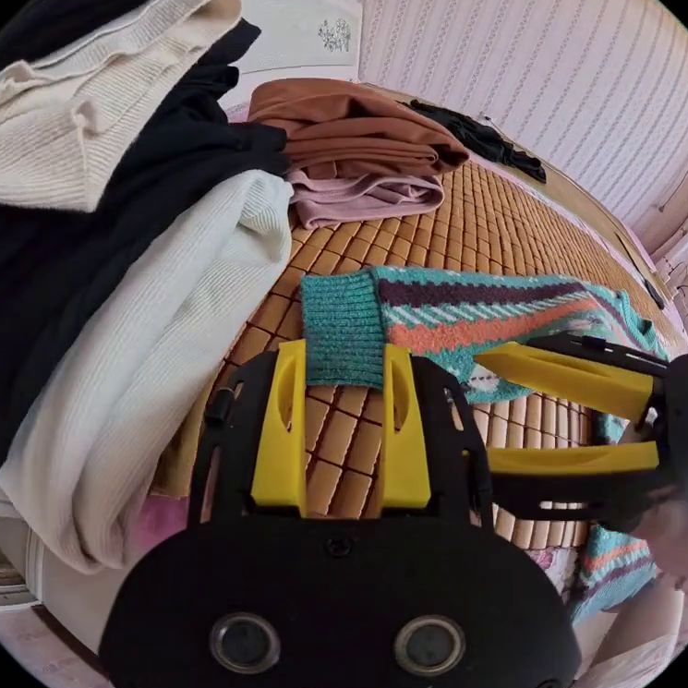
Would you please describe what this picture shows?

Two black grippers with yellow jaws are near a teal patterned knit garment on a brown tiled mat, with piles of other clothes beside and behind it.

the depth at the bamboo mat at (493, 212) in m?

0.377 meters

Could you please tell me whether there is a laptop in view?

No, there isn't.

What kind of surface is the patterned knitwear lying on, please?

A brown mat of small tiles

